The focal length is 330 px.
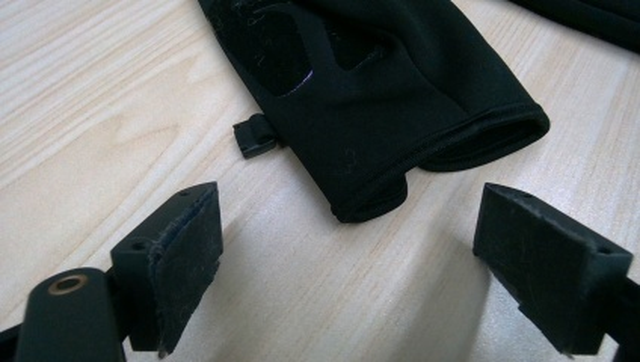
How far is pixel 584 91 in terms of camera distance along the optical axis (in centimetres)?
13.5

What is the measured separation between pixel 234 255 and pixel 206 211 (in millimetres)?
30

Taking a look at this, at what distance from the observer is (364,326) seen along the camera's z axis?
0.096 meters

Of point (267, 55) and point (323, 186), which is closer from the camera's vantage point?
point (323, 186)

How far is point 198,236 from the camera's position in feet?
0.250

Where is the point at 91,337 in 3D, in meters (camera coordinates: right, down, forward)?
(-0.033, 0.022, 0.047)

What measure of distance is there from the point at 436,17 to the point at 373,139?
0.059 metres

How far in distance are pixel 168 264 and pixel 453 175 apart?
0.096m

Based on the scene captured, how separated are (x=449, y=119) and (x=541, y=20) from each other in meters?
0.100

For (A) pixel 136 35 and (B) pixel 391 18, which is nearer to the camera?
(B) pixel 391 18

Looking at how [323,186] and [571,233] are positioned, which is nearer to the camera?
[571,233]

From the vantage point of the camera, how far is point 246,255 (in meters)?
0.105

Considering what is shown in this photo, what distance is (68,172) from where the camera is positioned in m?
0.117

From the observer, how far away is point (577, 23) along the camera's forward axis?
0.490 feet

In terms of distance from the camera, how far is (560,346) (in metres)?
0.066

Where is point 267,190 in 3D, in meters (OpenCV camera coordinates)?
(-0.018, 0.003, 0.115)

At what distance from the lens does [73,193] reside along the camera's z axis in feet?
0.373

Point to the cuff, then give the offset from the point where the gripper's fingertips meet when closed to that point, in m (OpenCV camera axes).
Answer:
(421, 151), offset (0.022, -0.017, -0.013)
